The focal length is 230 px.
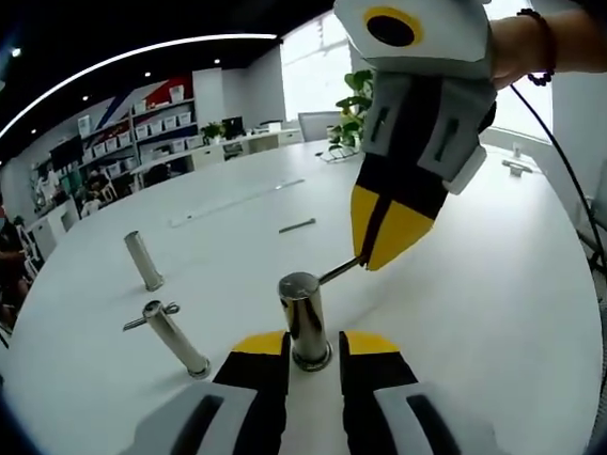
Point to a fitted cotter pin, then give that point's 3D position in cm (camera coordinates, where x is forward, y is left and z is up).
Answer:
(152,316), at (9.0, 7.8, -4.5)

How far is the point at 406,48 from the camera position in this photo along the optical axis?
0.248ft

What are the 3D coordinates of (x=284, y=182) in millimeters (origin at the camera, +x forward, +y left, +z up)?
(502, 42, 103)

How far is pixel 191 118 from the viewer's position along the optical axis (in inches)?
174.34

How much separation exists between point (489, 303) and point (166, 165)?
171.60 inches

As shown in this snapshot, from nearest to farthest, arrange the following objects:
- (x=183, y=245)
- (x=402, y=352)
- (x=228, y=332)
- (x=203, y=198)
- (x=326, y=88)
1. (x=402, y=352)
2. (x=228, y=332)
3. (x=183, y=245)
4. (x=203, y=198)
5. (x=326, y=88)

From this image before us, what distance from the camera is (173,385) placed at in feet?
0.35

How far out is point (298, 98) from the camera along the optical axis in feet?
12.07

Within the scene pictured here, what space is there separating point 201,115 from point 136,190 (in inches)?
119.99

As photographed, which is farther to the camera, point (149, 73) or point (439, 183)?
point (149, 73)

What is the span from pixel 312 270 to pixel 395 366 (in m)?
0.15

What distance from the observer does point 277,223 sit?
31.4cm

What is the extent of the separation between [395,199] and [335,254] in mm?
127

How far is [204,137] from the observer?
9.987ft

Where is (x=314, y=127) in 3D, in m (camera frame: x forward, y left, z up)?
(1.558, -0.080, 0.740)

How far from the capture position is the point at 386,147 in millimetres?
121

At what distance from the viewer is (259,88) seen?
15.052ft

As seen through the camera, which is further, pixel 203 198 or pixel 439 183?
pixel 203 198
